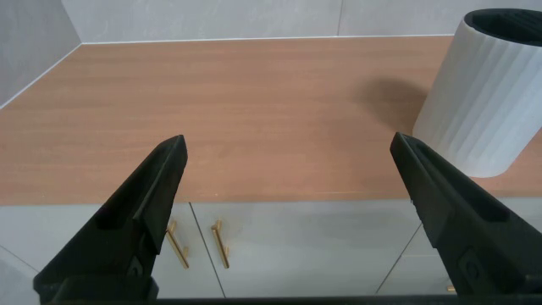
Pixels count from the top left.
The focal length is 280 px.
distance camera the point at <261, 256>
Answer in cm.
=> 57 centimetres from the camera.
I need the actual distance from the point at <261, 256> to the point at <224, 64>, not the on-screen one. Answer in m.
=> 0.48 metres or so.
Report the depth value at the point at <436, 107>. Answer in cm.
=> The depth is 42 centimetres.
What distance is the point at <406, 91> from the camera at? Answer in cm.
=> 61 centimetres from the camera.
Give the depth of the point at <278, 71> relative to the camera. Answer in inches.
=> About 27 inches from the camera.
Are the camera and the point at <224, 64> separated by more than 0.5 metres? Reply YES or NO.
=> YES.
